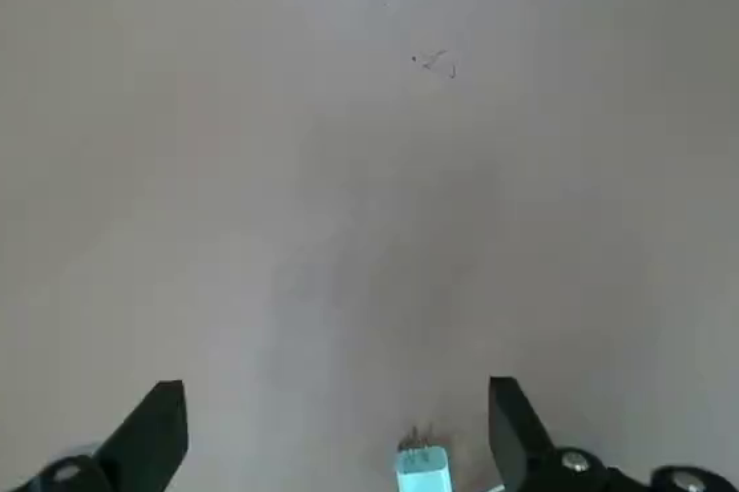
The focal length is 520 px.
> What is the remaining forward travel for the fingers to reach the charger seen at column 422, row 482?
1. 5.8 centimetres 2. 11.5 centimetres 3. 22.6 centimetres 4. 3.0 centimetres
3
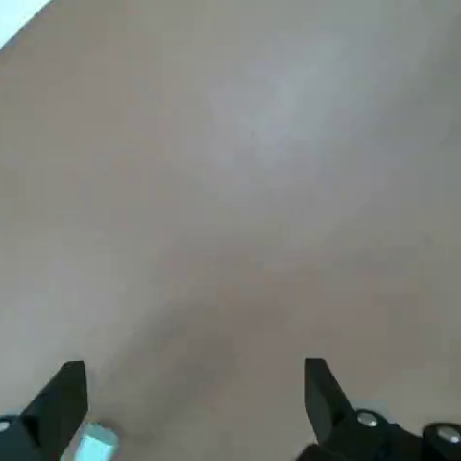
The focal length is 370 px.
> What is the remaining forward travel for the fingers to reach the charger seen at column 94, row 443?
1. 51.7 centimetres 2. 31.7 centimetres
2
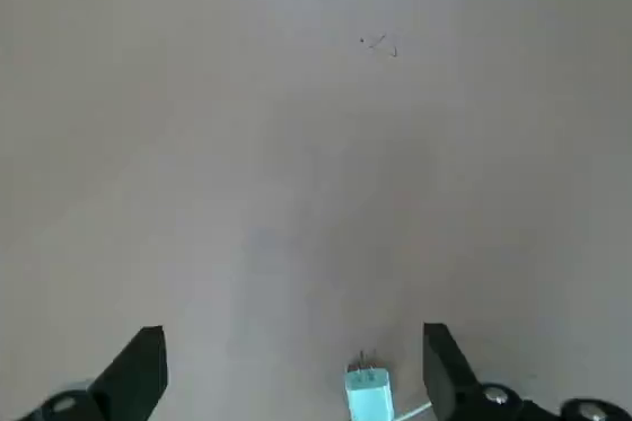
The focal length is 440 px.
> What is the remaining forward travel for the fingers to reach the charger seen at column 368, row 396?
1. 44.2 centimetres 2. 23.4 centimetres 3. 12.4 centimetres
2
